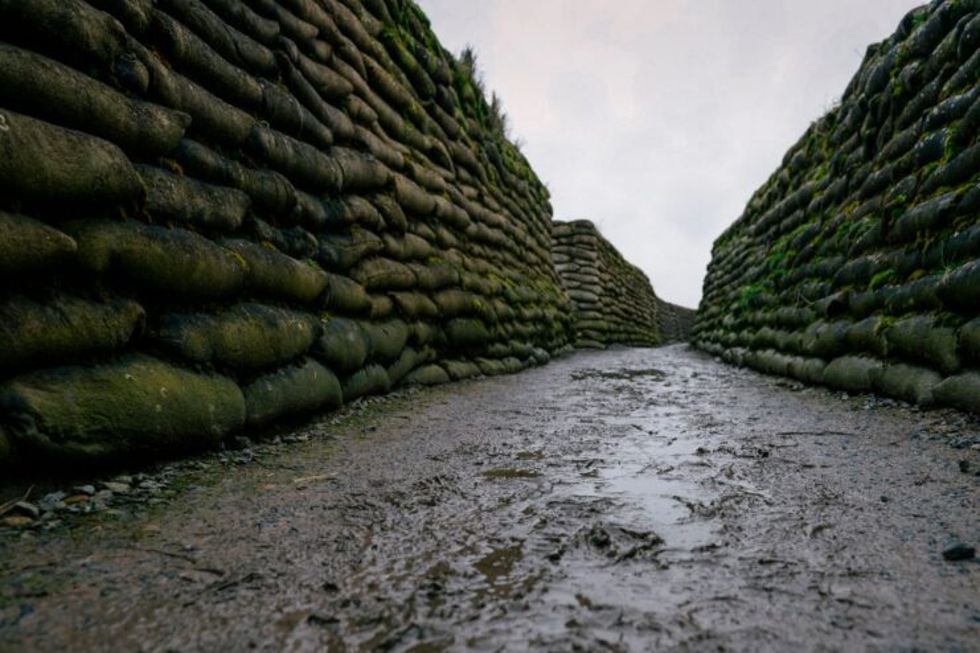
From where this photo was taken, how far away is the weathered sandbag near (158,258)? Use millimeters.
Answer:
1320 mm from the camera.
